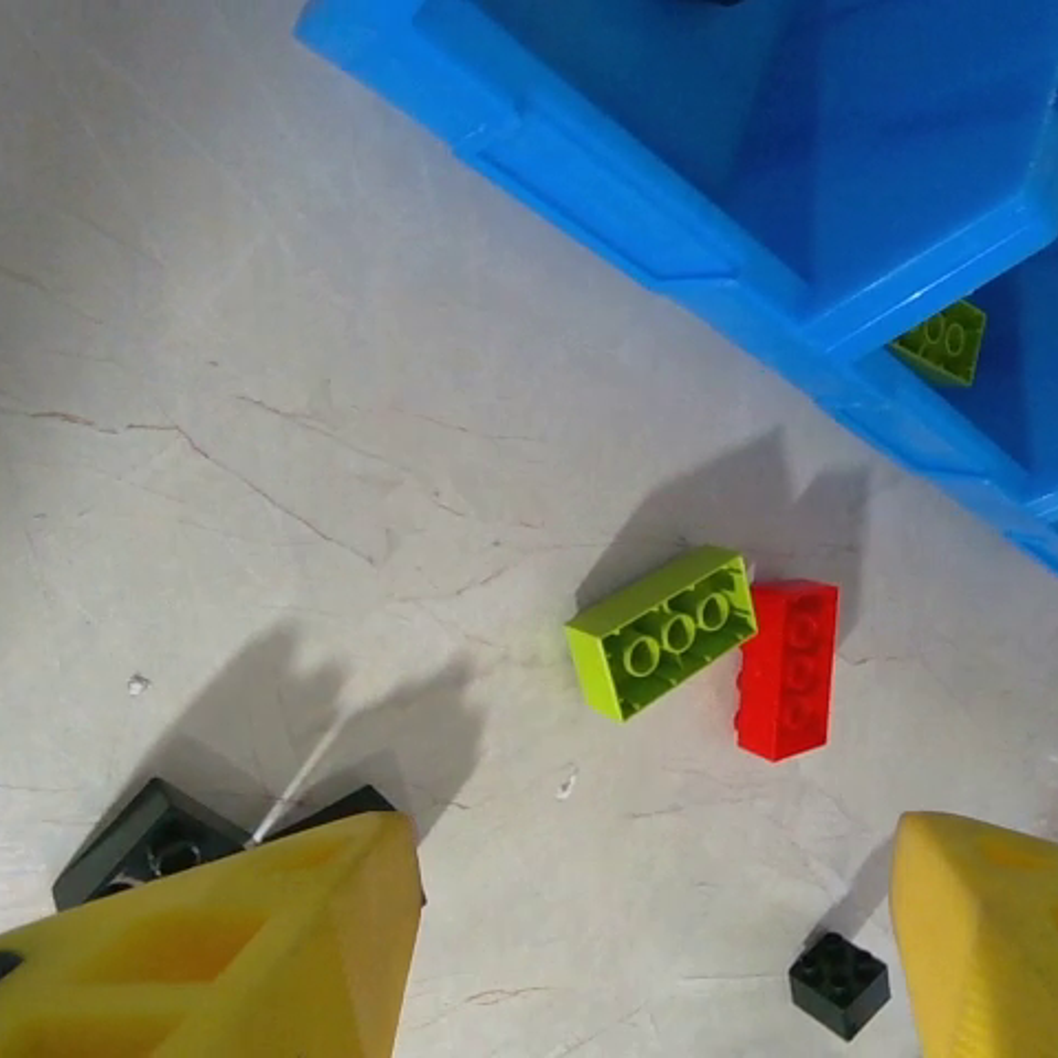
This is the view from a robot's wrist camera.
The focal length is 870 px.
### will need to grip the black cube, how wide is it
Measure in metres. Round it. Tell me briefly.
Somewhere near 0.04 m.

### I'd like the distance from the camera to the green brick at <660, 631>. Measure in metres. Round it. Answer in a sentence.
The depth is 0.28 m.

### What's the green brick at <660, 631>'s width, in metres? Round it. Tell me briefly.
Close to 0.04 m.

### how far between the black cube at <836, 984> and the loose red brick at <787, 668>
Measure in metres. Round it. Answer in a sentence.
It comes to 0.16 m.

